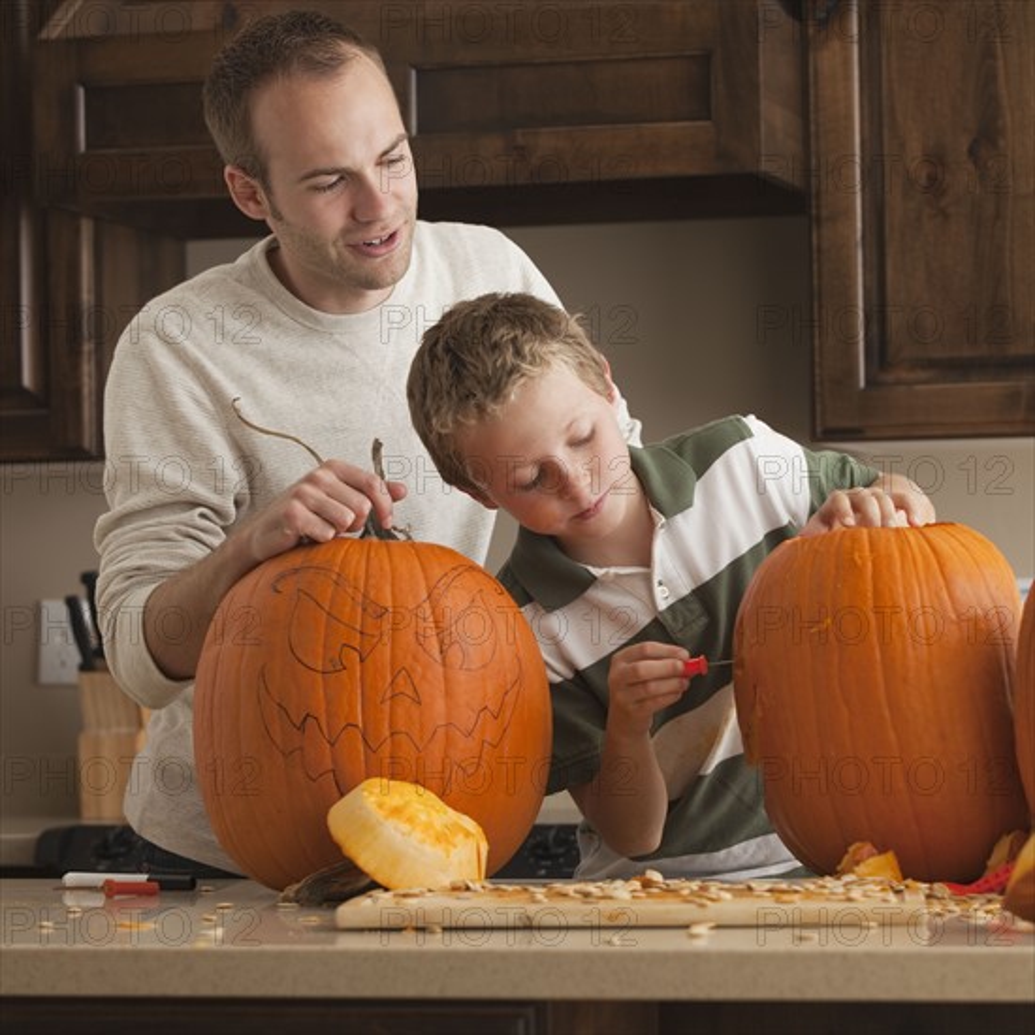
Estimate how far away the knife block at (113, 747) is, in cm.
525.4
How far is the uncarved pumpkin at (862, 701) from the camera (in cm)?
264.8
